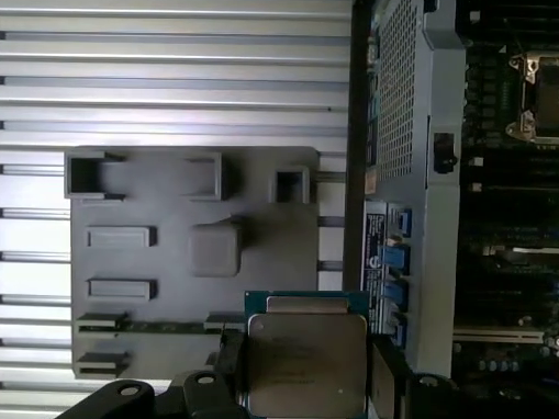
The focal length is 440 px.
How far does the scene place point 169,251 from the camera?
0.379 metres

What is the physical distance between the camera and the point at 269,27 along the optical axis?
1.246ft

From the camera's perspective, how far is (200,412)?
0.308ft

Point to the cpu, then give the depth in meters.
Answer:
(305, 365), 0.156 meters

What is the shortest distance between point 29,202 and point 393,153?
31.9cm

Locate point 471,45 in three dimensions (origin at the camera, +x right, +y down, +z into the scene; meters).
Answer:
(0.157, -0.134, 0.357)

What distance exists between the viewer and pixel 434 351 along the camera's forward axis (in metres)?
0.213

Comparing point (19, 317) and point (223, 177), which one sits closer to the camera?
point (223, 177)

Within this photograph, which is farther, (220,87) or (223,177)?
(220,87)

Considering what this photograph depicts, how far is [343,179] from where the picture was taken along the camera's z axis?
1.254 feet

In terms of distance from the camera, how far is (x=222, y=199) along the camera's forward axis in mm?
344

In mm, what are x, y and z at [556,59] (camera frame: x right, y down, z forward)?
(227, -123, 358)

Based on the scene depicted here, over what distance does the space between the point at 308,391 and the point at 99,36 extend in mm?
358

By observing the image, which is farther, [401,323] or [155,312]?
[155,312]

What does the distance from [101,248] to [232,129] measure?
0.154m

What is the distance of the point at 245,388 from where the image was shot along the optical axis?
0.507 feet

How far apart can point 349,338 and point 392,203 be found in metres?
0.137

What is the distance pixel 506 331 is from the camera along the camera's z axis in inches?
13.83
